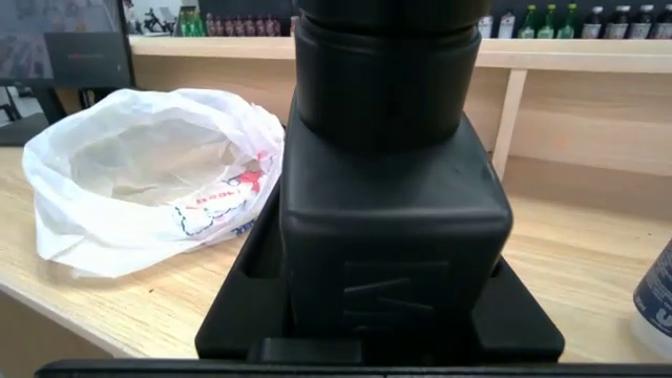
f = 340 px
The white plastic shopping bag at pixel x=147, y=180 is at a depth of 0.541 metres.
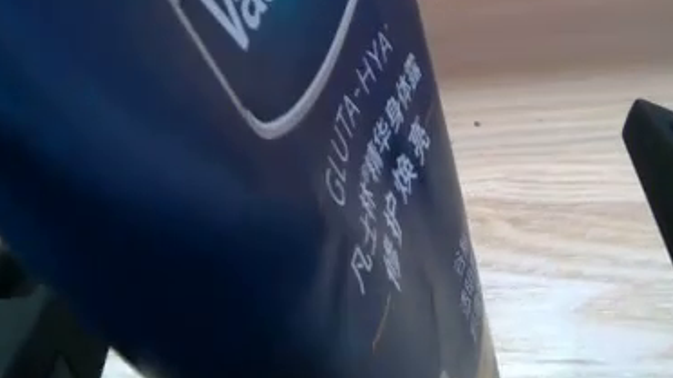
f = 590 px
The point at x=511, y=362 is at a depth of 0.200 metres.
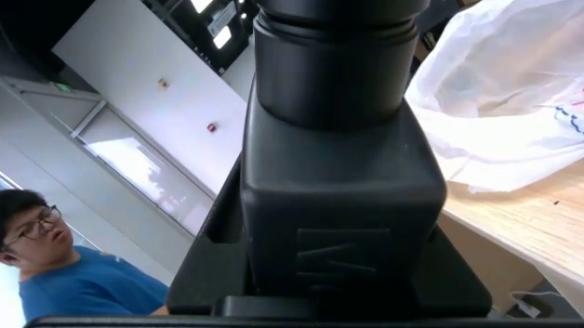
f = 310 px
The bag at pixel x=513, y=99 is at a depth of 0.455 metres.
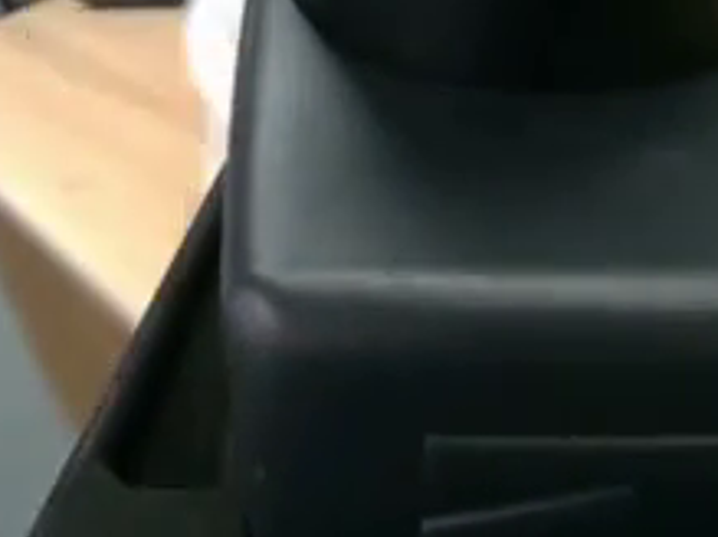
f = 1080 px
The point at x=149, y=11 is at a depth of 0.970 metres.
